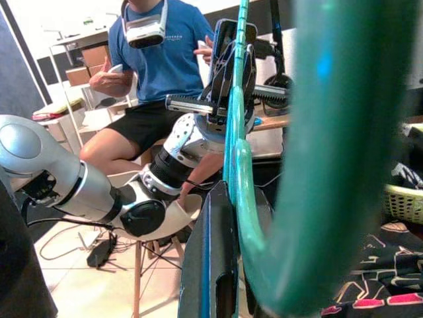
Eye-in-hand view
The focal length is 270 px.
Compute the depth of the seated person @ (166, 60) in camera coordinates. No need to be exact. About 1.06 m
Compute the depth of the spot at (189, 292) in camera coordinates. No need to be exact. About 0.07 m
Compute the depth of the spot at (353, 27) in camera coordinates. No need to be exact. About 0.06 m
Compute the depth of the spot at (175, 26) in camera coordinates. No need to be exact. About 1.04 m
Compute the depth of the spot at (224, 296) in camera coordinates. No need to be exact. About 0.06 m
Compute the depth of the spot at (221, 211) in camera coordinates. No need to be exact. About 0.08 m
